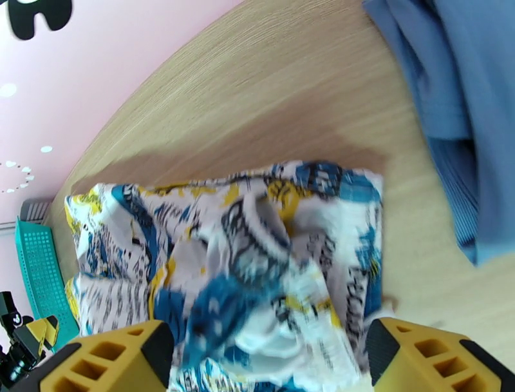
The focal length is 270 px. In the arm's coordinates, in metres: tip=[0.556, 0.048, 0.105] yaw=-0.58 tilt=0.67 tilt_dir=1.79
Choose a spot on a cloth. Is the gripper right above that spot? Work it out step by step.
Cloth: at (453, 48)
Where the gripper would land: (324, 288)
Error right in the image ≈ 0.076 m
Error up in the image ≈ 0.124 m
Image right, in the arm's axes = (cos(yaw), sin(yaw)) = (cos(-0.58), sin(-0.58)) = (0.836, -0.548)
Image up, in the arm's axes = (-sin(yaw), cos(yaw)) = (0.548, 0.836)
Move = error right · image right + error up · image up = 0.076 · (0.836, -0.548) + 0.124 · (0.548, 0.836) = (0.131, 0.062) m
Target = tip + move = (0.556, 0.048) + (0.131, 0.062) = (0.687, 0.110) m
Distance to move = √(0.131² + 0.062²) = 0.145 m
Lined up (within 0.02 m)? 0.145 ≥ 0.02, so no
